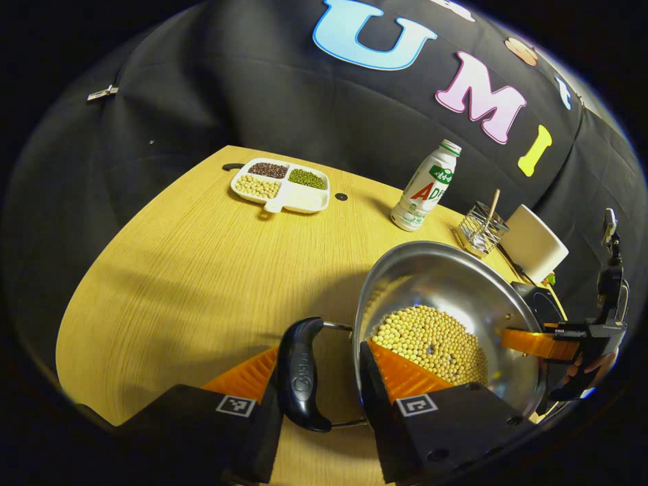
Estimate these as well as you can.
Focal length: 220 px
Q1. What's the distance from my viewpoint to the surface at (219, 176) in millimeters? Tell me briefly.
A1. Around 327 millimetres.

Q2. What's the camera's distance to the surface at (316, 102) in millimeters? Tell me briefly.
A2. Maybe 450 millimetres.

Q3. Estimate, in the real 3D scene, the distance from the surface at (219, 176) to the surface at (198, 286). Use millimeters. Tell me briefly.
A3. About 240 millimetres, straight-line.

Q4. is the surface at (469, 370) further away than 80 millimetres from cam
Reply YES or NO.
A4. YES

